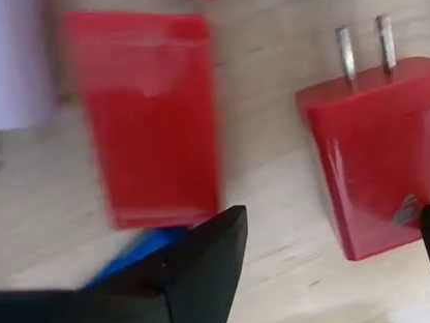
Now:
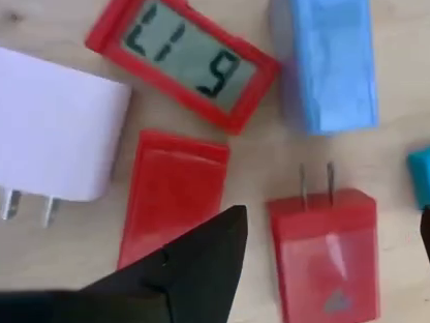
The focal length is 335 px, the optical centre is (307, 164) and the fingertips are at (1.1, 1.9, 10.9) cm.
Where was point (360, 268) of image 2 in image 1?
out of view
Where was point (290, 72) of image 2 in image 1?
out of view
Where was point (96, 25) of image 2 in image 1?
out of view
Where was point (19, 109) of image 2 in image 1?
out of view
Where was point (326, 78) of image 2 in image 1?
out of view
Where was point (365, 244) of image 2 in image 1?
out of view
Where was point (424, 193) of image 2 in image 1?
out of view
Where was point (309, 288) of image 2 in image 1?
[371, 195]
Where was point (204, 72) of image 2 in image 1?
out of view
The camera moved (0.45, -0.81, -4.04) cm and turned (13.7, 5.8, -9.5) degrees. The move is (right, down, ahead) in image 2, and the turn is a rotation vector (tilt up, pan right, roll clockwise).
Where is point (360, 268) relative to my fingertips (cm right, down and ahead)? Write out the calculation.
In image 1: out of view, so can't triangulate
Depth by eye ≈ 14.0 cm
Right of the camera = (x - centre x) · depth / focal length = (360 - 307) · 14.0 / 335 = 2.2 cm
Down from the camera = (y - centre y) · depth / focal length = (268 - 164) · 14.0 / 335 = 4.3 cm
Offset = (right, down, depth) - fingertips = (2.2, 4.3, 14.0) - (1.1, 1.9, 10.9) = (1.1, 2.4, 3.1) cm
If I closed now, would that point be between the fingertips? no
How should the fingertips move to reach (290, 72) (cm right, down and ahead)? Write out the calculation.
In image 1: out of view, so can't triangulate
Depth by eye ≈ 11.8 cm
Right of the camera = (x - centre x) · depth / focal length = (290 - 307) · 11.8 / 335 = -0.6 cm
Down from the camera = (y - centre y) · depth / focal length = (72 - 164) · 11.8 / 335 = -3.2 cm
Offset = (right, down, depth) - fingertips = (-0.6, -3.2, 11.8) - (1.1, 1.9, 10.9) = (-1.7, -5.1, 0.9) cm
If I closed now, would that point be between the fingertips? no
